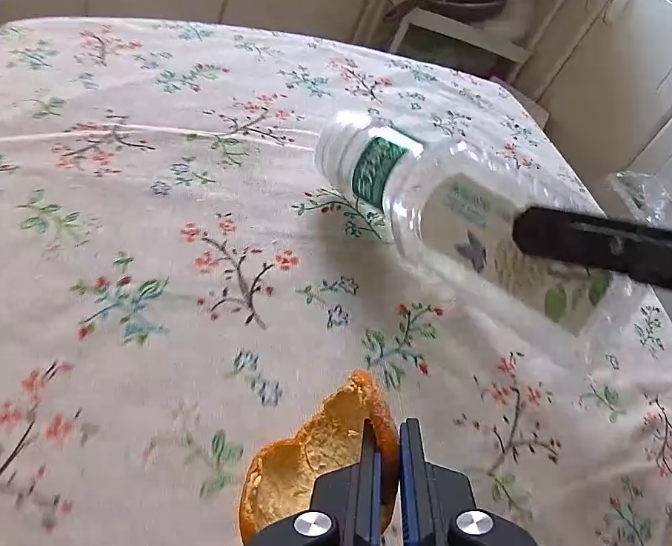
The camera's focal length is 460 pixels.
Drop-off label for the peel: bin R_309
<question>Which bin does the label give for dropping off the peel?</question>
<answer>The label gives bin R_309 for the peel.</answer>
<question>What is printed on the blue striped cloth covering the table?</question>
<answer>The cloth isn't blue and striped; it is whitish with a floral pattern.</answer>
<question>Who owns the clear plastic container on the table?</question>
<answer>The photo can't show who owns the clear plastic container.</answer>
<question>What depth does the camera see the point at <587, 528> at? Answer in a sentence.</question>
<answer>The distance from the camera to the point at <587, 528> is 153 millimeters.</answer>
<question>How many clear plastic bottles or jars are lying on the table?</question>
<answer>Just one.</answer>
